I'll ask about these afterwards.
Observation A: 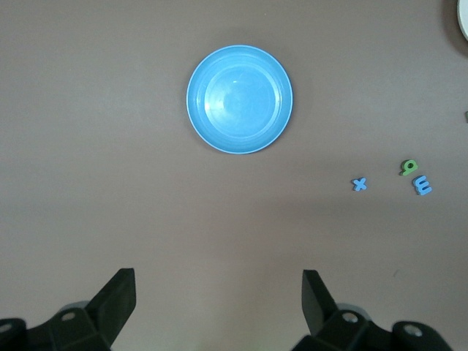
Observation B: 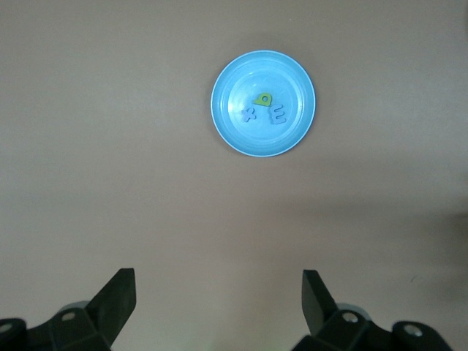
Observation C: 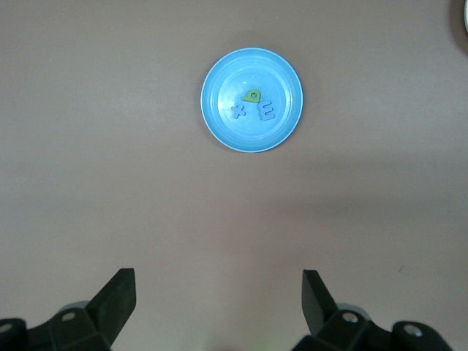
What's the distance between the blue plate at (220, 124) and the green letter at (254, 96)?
roughly 3.4 inches
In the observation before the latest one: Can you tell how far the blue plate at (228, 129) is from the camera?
roughly 22.0 inches
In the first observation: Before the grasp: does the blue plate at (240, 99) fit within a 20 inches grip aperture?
yes
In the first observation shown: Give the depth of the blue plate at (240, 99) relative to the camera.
roughly 21.4 inches
